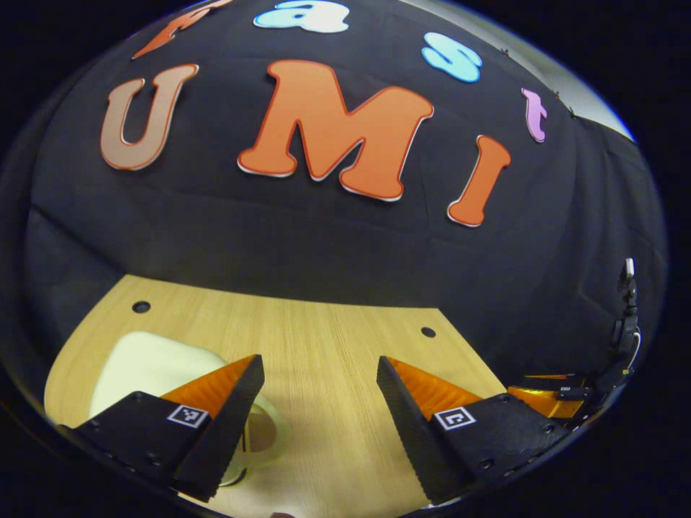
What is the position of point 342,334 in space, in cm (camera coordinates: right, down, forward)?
(-0.6, 24.2, 61.4)

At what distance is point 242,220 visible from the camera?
512 millimetres

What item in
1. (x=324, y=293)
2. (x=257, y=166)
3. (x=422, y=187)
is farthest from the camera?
(x=324, y=293)

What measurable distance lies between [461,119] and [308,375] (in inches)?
30.84

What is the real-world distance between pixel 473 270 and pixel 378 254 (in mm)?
395

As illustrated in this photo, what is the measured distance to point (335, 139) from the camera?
41.5 cm

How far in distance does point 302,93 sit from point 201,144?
257 mm

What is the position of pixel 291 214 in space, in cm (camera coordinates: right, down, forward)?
(-12.5, -11.9, 52.3)

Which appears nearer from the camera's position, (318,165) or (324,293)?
(318,165)

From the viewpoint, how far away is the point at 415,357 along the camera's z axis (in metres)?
0.577

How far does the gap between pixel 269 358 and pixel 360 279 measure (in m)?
0.364

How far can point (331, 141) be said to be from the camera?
0.416 meters

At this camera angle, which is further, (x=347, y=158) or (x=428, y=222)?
(x=428, y=222)

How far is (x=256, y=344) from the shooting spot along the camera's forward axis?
1.627 feet

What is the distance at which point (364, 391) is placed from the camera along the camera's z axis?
433mm

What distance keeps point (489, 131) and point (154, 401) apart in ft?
2.542

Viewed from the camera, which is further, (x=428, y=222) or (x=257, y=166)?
(x=428, y=222)

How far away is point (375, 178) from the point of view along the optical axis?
0.487 meters

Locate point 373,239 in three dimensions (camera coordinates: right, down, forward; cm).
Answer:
(7.4, -6.0, 60.8)

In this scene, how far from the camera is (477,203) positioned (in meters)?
0.578

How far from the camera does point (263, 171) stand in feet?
1.439

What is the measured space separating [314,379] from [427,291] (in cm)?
51.9

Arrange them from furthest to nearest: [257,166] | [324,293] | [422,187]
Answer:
[324,293]
[422,187]
[257,166]
